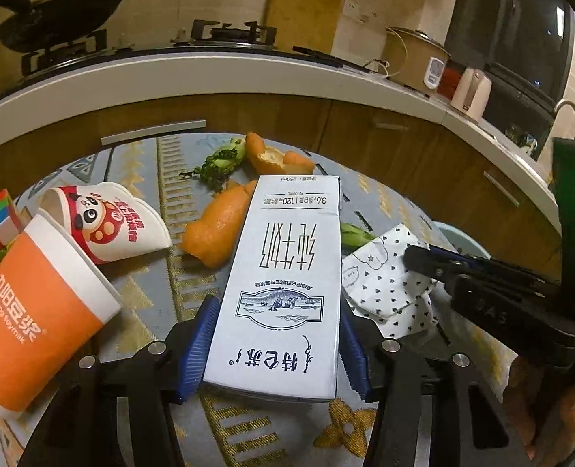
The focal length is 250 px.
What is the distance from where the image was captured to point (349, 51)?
891mm

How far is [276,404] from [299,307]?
61mm

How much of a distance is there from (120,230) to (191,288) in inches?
2.30

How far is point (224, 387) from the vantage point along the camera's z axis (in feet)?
0.27

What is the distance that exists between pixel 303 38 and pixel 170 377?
105.1 cm

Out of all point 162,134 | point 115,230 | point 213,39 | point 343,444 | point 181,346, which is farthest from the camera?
point 213,39

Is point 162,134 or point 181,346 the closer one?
point 181,346

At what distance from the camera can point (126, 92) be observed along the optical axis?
0.21 meters

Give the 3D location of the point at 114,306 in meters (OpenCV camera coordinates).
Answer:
(-0.086, 0.036, 0.099)

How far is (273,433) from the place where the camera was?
0.10 metres

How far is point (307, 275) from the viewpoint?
11.5 centimetres

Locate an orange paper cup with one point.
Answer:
(32, 325)

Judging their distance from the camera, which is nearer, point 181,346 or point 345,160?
point 181,346

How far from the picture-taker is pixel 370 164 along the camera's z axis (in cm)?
59.0

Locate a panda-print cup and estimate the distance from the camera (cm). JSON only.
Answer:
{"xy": [113, 220], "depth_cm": 12.1}

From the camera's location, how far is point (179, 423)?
3.60 inches

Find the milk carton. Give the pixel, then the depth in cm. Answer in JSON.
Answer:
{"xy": [281, 281], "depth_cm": 11.4}

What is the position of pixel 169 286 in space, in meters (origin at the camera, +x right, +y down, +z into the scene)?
(-0.076, 0.034, 0.146)

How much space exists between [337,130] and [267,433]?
18.75 inches

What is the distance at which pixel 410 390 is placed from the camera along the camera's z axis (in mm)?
54

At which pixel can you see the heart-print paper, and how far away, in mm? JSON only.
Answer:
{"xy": [385, 281], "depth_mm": 168}
